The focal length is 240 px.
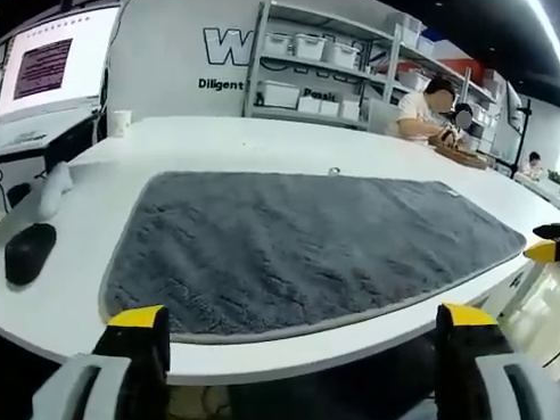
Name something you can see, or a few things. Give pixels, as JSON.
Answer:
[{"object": "white table", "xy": [80, 282]}]

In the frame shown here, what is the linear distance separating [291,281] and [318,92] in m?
3.07

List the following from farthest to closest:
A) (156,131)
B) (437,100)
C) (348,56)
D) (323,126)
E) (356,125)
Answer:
(356,125), (348,56), (437,100), (323,126), (156,131)

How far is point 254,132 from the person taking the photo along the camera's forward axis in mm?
828

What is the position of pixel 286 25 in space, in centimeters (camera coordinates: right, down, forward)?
(2.3, -218.5, 224.6)

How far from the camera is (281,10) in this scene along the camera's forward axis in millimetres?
1850

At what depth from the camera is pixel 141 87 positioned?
217.1cm

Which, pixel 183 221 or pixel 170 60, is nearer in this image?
pixel 183 221

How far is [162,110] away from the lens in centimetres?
241.5

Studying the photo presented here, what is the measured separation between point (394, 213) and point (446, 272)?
0.502 ft

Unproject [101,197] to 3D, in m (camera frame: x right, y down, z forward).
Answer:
(-0.288, -0.017, 0.308)

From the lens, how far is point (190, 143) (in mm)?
612

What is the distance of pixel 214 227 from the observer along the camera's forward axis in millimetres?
284

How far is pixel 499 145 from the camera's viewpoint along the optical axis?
326.8cm

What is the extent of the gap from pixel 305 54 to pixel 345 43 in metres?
1.04

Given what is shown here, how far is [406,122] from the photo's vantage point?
4.667ft

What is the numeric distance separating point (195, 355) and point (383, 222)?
12.20 inches

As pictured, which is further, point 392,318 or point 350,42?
point 350,42
